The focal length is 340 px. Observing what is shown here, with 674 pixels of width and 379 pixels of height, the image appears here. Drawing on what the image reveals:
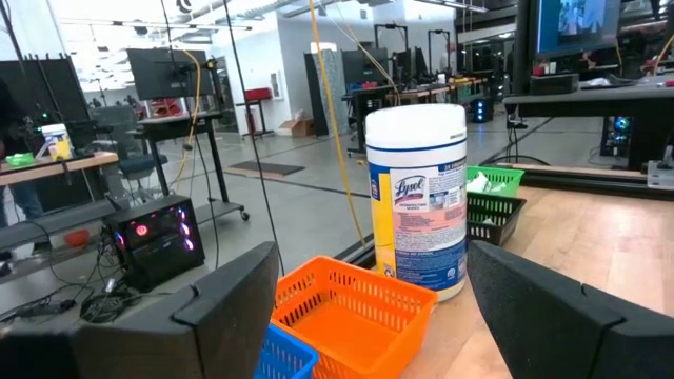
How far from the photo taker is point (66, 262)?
2.27 meters

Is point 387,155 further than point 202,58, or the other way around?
point 202,58

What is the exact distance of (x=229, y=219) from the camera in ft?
9.18

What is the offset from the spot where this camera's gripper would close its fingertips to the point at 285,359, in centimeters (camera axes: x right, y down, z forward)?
(-5.3, 11.5, 16.3)

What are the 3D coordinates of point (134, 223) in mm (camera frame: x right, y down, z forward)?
(-1156, 172, 1904)

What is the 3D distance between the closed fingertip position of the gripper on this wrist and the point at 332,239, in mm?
2166

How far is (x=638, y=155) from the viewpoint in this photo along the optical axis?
106.1 cm

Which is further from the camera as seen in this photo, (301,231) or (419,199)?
(301,231)

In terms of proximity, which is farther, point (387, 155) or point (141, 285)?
point (141, 285)

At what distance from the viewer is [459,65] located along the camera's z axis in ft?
17.03

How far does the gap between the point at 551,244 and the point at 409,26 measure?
18.569 feet

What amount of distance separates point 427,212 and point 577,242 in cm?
30.2

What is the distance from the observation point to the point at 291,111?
5.78 meters

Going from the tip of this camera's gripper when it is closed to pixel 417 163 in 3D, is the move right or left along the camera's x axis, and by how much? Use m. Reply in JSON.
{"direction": "right", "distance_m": 0.064}

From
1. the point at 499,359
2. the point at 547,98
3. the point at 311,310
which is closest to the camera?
the point at 499,359

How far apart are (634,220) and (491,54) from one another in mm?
5191

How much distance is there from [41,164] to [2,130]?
2.038 feet

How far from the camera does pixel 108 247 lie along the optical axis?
2198 mm

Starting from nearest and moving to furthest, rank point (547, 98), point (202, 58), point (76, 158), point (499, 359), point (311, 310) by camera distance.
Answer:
point (499, 359) → point (311, 310) → point (547, 98) → point (76, 158) → point (202, 58)

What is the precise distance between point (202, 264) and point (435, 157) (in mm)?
2147

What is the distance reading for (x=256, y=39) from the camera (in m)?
5.62

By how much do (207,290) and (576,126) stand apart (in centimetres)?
507.5

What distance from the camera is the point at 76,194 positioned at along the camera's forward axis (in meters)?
2.46

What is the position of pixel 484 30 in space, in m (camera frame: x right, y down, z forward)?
(2.153, -2.423, 5.021)

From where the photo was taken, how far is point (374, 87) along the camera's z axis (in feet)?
14.05

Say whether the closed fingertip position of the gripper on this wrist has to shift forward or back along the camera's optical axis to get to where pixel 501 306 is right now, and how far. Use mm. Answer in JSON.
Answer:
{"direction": "back", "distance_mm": 23}

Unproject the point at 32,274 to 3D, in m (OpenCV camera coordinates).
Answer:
(-1.978, 0.521, 2.167)
